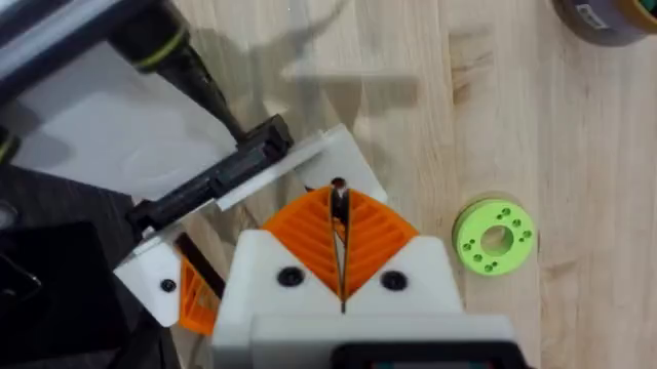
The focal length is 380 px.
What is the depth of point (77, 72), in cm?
11.8
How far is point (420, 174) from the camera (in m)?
0.42
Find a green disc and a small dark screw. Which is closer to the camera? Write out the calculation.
Green disc: pixel (494, 234), depth ≈ 43.4 cm
Small dark screw: pixel (393, 278), depth ≈ 11.9 cm
Depths: 11.9 < 43.4
Closer: small dark screw
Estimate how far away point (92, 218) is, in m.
1.31
